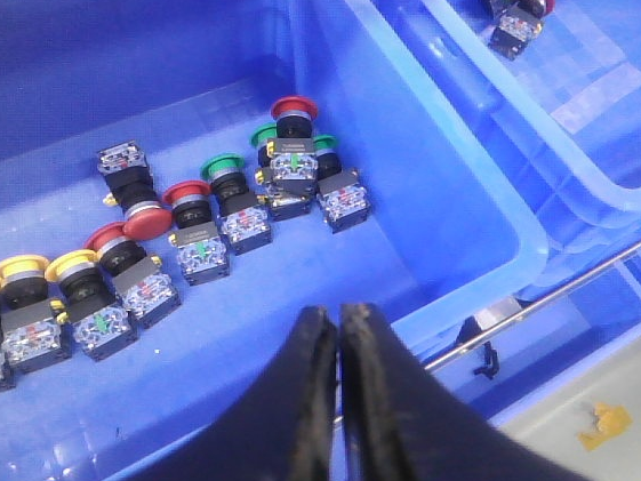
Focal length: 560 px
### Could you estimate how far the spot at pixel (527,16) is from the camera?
55.7 cm.

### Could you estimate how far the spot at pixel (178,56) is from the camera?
46.7 cm.

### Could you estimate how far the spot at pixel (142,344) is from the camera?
42.0 cm.

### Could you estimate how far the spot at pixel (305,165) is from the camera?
42.7 cm.

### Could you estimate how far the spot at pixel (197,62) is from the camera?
48.3 cm.

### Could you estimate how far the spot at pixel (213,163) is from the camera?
45.4 cm.

